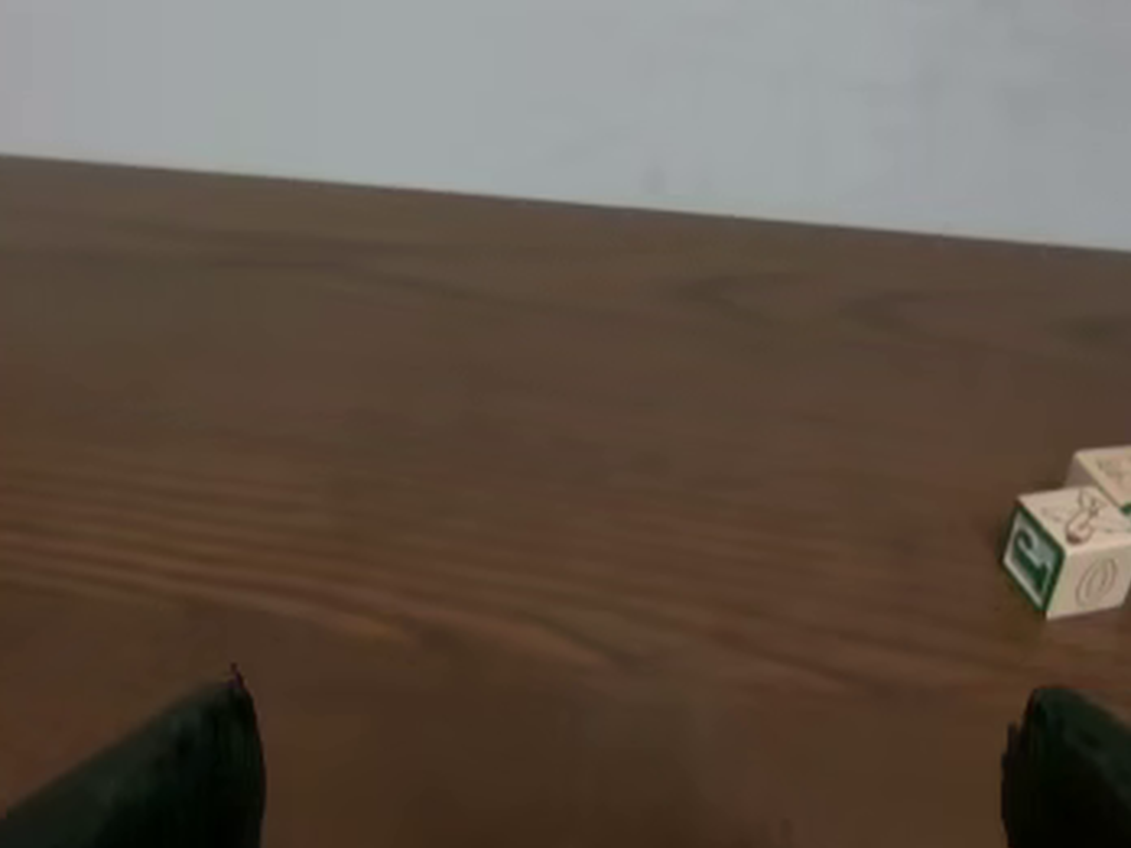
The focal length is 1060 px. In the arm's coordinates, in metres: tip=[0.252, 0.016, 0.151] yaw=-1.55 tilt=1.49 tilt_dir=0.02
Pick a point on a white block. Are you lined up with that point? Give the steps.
White block: pixel (1074, 540)
Spot straight below the gripper: below the image
Offset right in the image ~ 0.145 m
Offset up in the image ~ 0.191 m
Image right, in the arm's axes = (cos(yaw), sin(yaw)) = (cos(-1.55), sin(-1.55)) = (0.021, -1.000)
Image up, in the arm's axes = (-sin(yaw), cos(yaw)) = (1.000, 0.021)
Move = offset right * image right + offset up * image up = 0.145 * (0.021, -1.000) + 0.191 * (1.000, 0.021) = (0.194, -0.141) m
New position = tip + move = (0.252, 0.016) + (0.194, -0.141) = (0.446, -0.125) m
Distance to move = sqrt(0.194**2 + (-0.141)**2) = 0.240 m
Lined up (within 0.02 m)? 0.240 >= 0.02, so no
